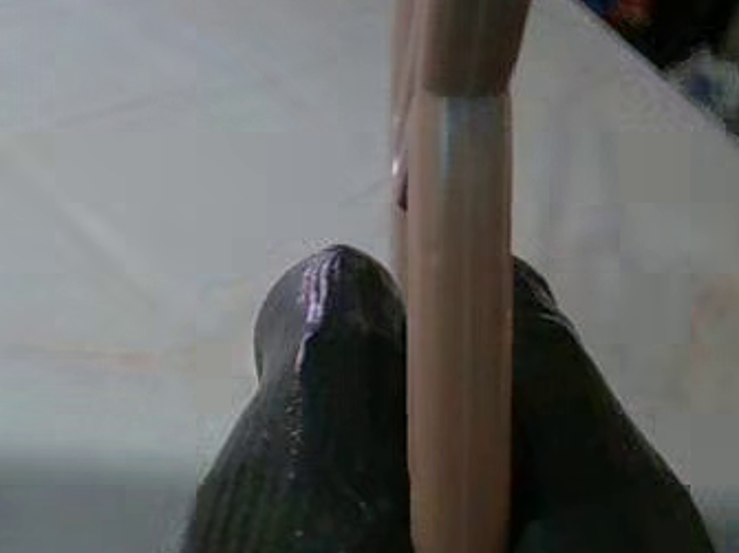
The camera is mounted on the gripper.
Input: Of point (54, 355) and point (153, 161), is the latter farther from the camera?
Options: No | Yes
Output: Yes
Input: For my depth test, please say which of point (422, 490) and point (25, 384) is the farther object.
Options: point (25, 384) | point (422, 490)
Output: point (25, 384)
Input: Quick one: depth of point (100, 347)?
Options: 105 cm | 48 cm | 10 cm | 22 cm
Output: 22 cm
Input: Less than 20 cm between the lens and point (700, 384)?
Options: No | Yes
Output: No
